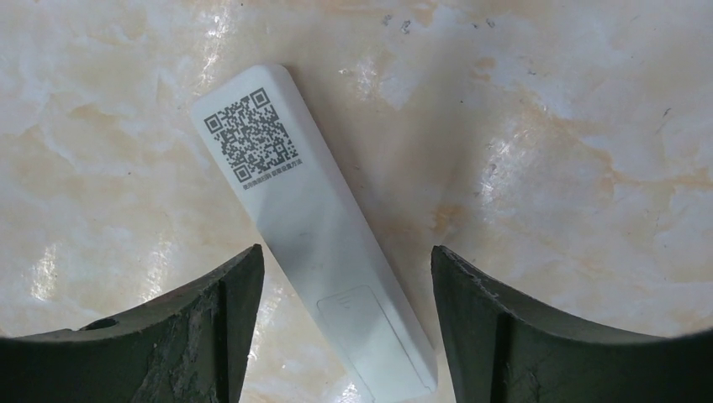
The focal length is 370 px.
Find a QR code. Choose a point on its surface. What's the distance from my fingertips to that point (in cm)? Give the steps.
Where the fingertips would meet: at (346, 254), depth ≈ 14.9 cm
QR code: at (245, 128), depth ≈ 12.5 cm
Forward = object depth − fingertip depth = 12.5 − 14.9 = -2.4 cm
Right of the fingertips ≈ -3.4 cm
Down from the fingertips ≈ -4.7 cm
Total distance = √(forward² + right² + down²) = √((-2.4)² + (-3.4)² + (-4.7)²) = 6.3 cm
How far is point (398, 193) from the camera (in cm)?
14.7
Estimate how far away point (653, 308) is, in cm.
15.0
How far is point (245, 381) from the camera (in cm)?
19.7
